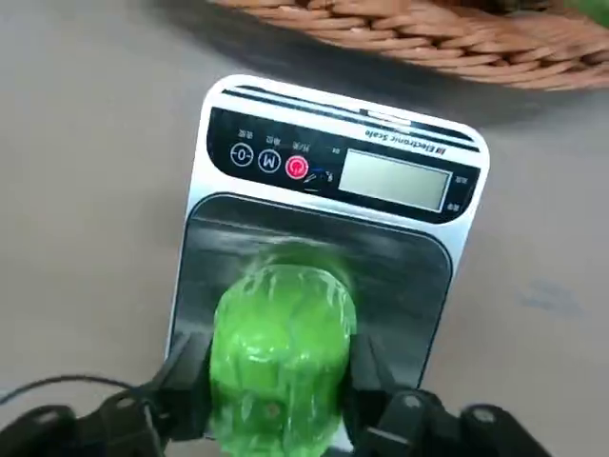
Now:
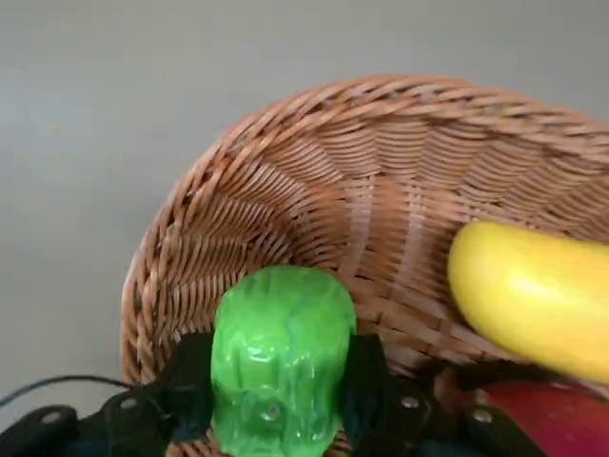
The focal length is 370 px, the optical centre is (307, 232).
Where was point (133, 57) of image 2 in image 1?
out of view
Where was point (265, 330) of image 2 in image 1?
moved
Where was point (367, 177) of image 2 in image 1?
out of view
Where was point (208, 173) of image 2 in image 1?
out of view
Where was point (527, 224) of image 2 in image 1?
out of view
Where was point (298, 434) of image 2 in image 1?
moved
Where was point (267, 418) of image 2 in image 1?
moved
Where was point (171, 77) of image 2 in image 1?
out of view
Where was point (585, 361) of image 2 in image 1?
out of view
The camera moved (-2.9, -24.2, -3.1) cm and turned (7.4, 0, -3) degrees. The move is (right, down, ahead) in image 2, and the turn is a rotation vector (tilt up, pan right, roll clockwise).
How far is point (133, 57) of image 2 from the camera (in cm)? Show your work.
In image 1: out of view, so can't triangulate
Depth by eye: about 22.5 cm
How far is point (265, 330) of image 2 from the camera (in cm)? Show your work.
In image 1: it moved, so can't triangulate
Depth by eye: about 11.1 cm
